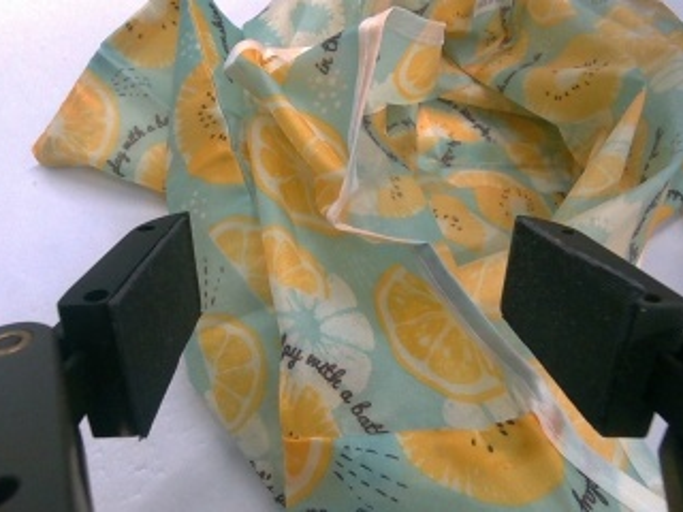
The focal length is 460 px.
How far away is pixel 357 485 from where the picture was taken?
110 millimetres

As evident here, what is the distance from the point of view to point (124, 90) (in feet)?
0.605

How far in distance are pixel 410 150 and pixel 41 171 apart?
16.2cm

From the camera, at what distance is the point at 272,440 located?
0.125 m

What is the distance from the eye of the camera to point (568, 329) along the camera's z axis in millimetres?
90

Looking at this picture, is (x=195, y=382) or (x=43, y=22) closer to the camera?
(x=195, y=382)

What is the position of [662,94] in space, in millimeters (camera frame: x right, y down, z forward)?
(128, -64, 189)

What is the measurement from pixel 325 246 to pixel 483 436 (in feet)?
0.216

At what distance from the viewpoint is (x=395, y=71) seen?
0.156 m

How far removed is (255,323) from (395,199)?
0.217ft

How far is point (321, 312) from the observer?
5.04 inches

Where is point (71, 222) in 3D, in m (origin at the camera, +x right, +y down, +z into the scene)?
(-0.109, -0.013, 0.181)

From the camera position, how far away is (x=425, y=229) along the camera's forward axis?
15.8cm

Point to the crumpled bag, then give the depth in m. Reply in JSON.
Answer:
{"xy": [402, 193], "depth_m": 0.168}

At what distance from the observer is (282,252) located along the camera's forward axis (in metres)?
0.133

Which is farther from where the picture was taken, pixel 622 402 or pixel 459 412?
pixel 459 412

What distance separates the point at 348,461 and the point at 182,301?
55 mm

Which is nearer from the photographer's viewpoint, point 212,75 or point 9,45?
point 212,75
